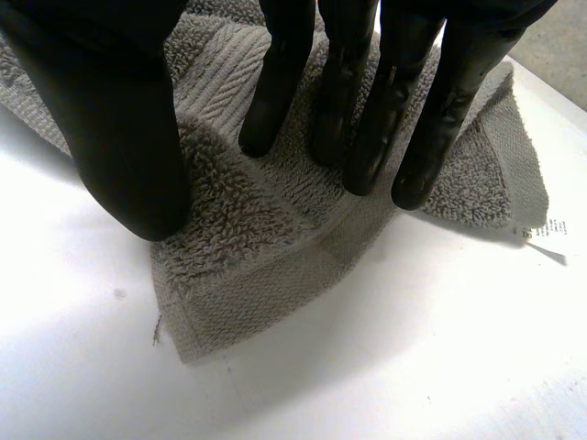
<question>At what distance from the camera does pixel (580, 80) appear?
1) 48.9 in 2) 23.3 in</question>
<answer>2)</answer>
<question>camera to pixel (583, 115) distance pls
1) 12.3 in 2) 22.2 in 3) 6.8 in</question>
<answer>2)</answer>
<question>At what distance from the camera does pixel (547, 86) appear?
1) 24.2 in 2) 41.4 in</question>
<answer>1)</answer>
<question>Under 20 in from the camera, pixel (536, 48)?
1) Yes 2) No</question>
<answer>2)</answer>
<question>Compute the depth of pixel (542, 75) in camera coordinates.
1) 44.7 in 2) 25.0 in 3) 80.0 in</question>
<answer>2)</answer>
